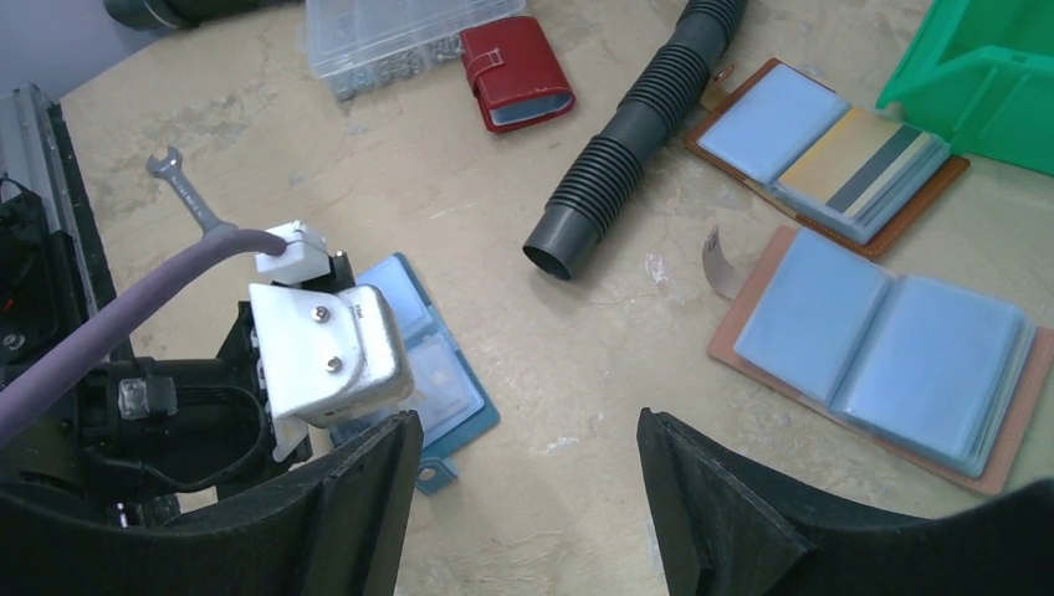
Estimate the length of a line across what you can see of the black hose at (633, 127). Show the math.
Real span: about 4.0 cm
Edges: (614, 114), (660, 146)
Apparent span = sqrt((660 - 614)^2 + (146 - 114)^2) = 56 px
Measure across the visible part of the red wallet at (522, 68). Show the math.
Real span: about 7.5 cm
Edges: (471, 87), (555, 57)
Apparent span = sqrt((555 - 471)^2 + (87 - 57)^2) = 89 px
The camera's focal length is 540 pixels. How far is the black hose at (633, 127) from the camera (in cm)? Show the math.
Depth = focal length * real span / apparent span = 540 * 4.0 / 56 = 38.6 cm
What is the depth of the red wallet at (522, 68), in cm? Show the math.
Depth = focal length * real span / apparent span = 540 * 7.5 / 89 = 45.5 cm
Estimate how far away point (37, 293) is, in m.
0.462
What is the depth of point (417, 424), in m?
0.145
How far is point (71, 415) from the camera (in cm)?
18.9
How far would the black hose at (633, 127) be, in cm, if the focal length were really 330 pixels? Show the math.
Depth = focal length * real span / apparent span = 330 * 4.0 / 56 = 23.6 cm
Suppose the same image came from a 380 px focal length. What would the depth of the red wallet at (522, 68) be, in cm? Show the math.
Depth = focal length * real span / apparent span = 380 * 7.5 / 89 = 32.0 cm
